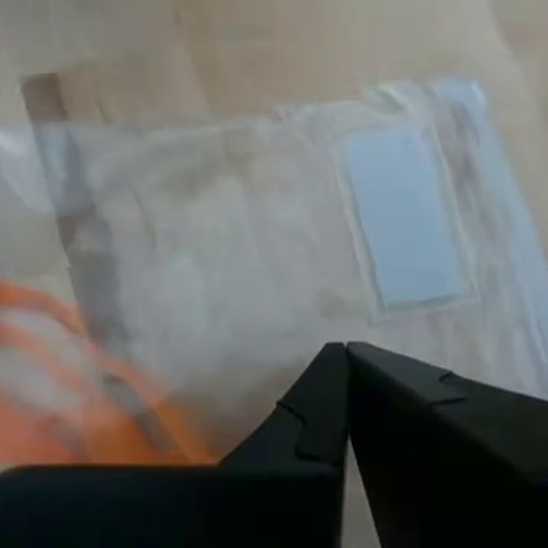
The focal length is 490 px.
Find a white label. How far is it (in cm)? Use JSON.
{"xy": [407, 213], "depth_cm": 12.8}
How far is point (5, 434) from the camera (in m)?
0.11
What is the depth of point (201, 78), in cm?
13.1
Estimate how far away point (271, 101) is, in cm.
13.2
